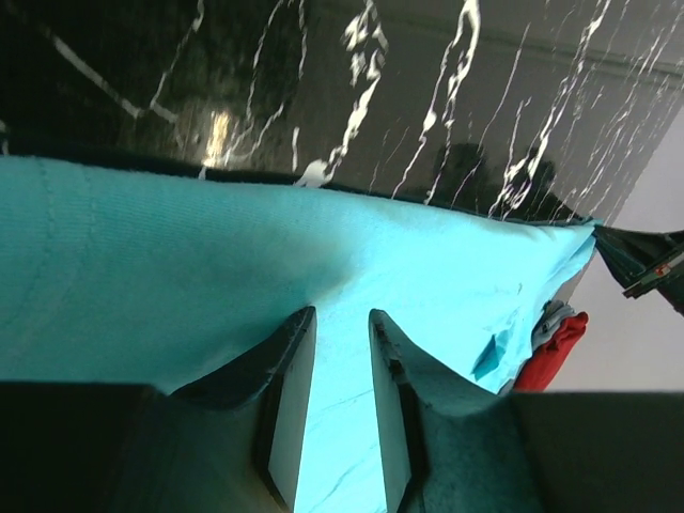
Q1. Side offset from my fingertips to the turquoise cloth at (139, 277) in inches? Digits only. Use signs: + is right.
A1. -1.7

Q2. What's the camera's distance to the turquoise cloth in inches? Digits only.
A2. 3.7

